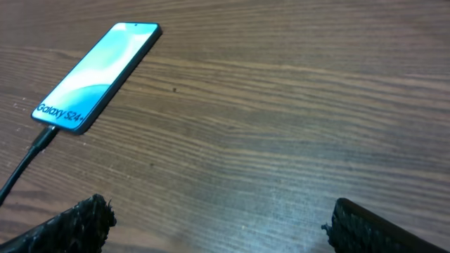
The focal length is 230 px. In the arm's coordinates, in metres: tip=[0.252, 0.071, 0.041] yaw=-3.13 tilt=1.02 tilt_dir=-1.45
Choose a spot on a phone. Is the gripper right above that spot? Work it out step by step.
Phone: pixel (71, 107)
Going straight down, the gripper lands at: (238, 230)
Gap right in the picture ≈ -0.162 m
Gap up in the picture ≈ 0.113 m
Picture right, in the arm's axes = (cos(yaw), sin(yaw)) = (cos(-3.13), sin(-3.13)) = (-1.000, -0.012)
Picture up, in the arm's axes = (-sin(yaw), cos(yaw)) = (0.012, -1.000)
Move = gap right * picture right + gap up * picture up = -0.162 * (-1.000, -0.012) + 0.113 * (0.012, -1.000) = (0.163, -0.111) m
New position = tip + move = (0.252, 0.071) + (0.163, -0.111) = (0.415, -0.040) m
Distance to move = sqrt(0.163^2 + (-0.111)^2) = 0.197 m
Lined up (within 0.02 m)? 0.197 >= 0.02, so no
